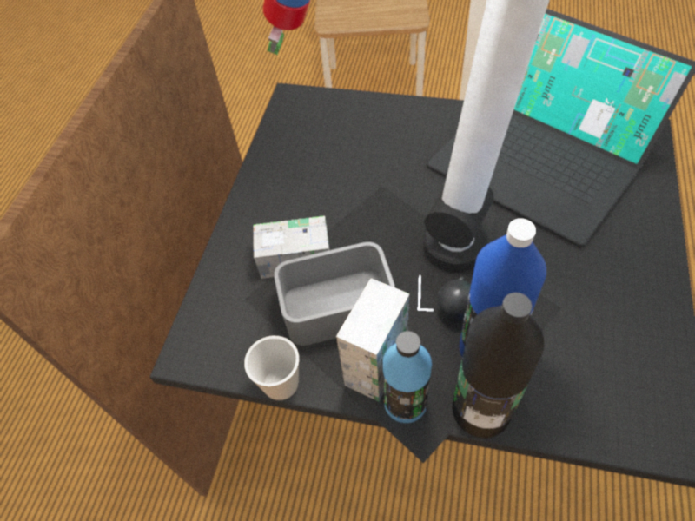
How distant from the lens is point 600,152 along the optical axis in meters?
1.144

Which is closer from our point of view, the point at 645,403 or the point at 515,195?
the point at 645,403

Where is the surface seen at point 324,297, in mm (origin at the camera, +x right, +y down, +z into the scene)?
(-40, 64, 1007)

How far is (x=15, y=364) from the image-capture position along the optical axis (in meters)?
2.018

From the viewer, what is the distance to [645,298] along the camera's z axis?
0.971 meters

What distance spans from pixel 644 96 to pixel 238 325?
83.6 centimetres

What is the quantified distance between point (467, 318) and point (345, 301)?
0.237 metres

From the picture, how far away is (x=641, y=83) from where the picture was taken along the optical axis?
1063 millimetres

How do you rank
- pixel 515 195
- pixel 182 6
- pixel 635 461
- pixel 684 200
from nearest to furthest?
pixel 635 461 → pixel 515 195 → pixel 182 6 → pixel 684 200

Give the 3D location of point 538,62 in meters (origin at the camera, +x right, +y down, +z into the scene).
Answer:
(0.377, -0.391, 1.159)

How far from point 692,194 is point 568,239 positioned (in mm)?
1540

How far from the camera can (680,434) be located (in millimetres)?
842

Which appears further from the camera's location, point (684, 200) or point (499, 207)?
point (684, 200)

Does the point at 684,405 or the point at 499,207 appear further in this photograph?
the point at 499,207

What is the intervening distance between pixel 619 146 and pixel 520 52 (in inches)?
21.94

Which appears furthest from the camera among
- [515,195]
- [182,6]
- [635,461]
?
[182,6]

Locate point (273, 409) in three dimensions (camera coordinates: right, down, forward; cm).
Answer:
(-23.7, 47.5, 186.5)

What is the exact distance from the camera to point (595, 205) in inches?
42.22

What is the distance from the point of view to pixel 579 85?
3.699 feet

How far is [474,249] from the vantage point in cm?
100.5

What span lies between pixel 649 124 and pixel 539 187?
0.734 feet

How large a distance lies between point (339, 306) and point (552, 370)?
355mm

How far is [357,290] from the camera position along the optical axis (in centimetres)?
101.1
